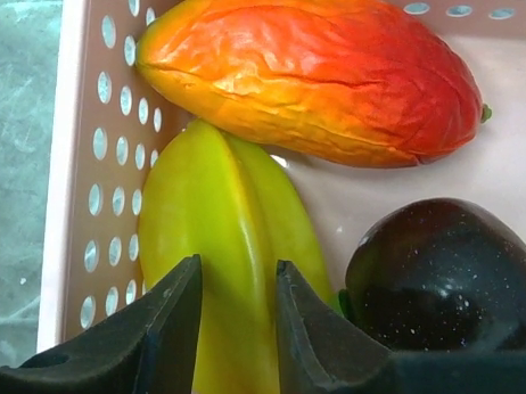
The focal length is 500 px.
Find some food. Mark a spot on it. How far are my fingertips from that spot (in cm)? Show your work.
Where the fingertips would meet: at (236, 269), depth ≈ 14.9 cm
Food: at (298, 62), depth ≈ 13.9 cm
Forward = object depth - fingertip depth = 13.9 - 14.9 = -1.0 cm
Right of the fingertips ≈ 1.8 cm
Down from the fingertips ≈ -5.9 cm
Total distance = √(forward² + right² + down²) = √((-1.0)² + 1.8² + (-5.9)²) = 6.2 cm
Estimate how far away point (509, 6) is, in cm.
16.4
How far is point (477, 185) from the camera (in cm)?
19.1
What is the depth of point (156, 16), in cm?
16.2
